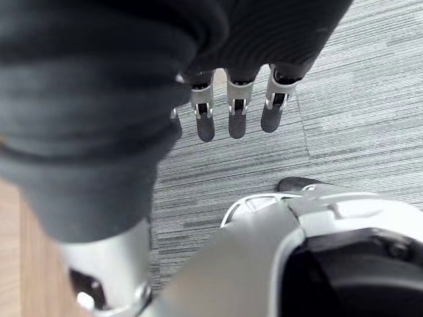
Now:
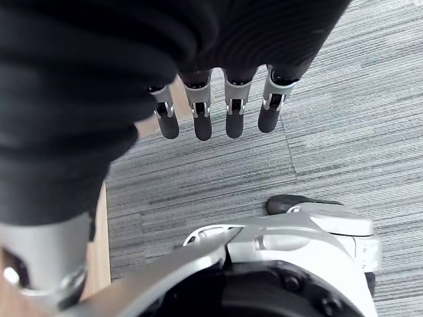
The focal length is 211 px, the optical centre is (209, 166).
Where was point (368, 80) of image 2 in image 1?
[393, 59]
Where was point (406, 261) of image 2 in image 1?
hidden
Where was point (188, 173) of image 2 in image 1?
[199, 153]
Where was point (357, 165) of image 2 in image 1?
[375, 149]
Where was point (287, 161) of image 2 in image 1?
[301, 143]
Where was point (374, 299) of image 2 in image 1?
hidden
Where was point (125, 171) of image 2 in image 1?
hidden
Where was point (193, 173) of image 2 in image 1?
[204, 153]
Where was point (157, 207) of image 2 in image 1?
[169, 186]
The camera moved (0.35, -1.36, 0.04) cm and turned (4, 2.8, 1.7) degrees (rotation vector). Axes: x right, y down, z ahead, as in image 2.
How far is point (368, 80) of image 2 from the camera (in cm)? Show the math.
Same point in image 1: (393, 59)
Lens distortion: small
With the camera's turn undone = (393, 59) rotated by (-4, -2.8, -1.7) degrees = (367, 76)
Disparity in y = 76 - 80 = -4 px, too small to triangulate
Depth by eye ≈ 54.0 cm
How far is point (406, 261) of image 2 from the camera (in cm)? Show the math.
Same point in image 1: hidden, so can't triangulate
Depth by eye ≈ 47.7 cm
